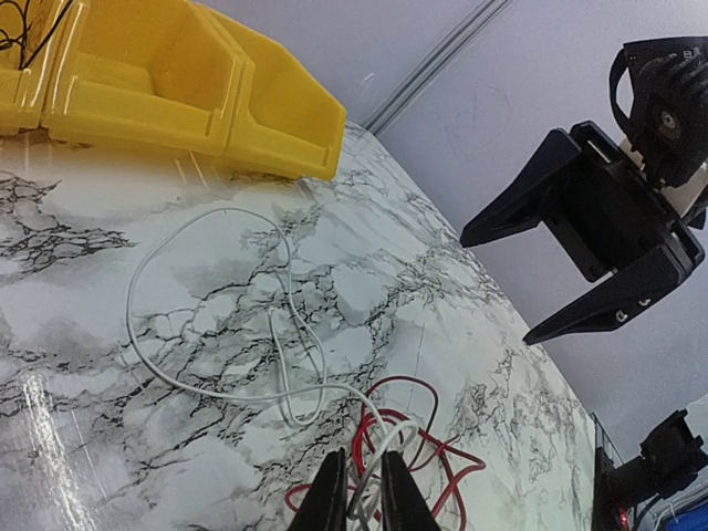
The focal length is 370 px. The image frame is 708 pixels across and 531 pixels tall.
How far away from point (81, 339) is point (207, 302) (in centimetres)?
7.0

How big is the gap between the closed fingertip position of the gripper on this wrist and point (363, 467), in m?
0.087

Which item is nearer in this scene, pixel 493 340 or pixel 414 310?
pixel 414 310

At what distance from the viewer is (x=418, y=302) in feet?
1.128

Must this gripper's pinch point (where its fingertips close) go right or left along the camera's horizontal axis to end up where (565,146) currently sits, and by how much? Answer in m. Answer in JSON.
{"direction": "right", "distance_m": 0.102}

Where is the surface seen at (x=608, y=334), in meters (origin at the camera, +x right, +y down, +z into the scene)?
(0.432, 0.107, 0.547)

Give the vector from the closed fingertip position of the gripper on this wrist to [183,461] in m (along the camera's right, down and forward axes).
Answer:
(-0.068, 0.018, 0.024)

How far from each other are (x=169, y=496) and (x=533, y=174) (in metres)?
0.207

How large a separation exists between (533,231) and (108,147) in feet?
2.049

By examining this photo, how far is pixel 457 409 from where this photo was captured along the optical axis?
267mm

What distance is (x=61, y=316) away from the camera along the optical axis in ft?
0.378

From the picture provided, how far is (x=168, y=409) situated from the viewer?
0.417ft

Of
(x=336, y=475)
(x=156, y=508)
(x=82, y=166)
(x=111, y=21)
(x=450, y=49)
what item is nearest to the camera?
(x=336, y=475)

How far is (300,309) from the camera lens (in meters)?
0.224

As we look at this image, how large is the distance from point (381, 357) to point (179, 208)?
16.2 cm

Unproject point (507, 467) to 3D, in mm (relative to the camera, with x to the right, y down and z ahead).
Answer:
(118, 157, 258)

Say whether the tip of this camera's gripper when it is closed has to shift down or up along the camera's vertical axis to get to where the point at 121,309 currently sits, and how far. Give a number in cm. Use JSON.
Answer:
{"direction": "up", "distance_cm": 3.7}

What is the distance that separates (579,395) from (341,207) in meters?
0.546

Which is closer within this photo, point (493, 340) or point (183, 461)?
point (183, 461)

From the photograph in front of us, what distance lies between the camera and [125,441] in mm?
106

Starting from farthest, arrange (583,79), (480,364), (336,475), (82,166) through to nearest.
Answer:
(583,79)
(480,364)
(82,166)
(336,475)

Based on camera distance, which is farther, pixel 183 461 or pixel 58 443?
pixel 183 461

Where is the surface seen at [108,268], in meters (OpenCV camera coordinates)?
(-0.116, -0.002, 0.146)

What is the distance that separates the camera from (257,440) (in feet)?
0.478

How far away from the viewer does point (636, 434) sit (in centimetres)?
51.2

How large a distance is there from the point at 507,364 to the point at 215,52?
41.8 centimetres

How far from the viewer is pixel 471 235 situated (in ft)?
0.576
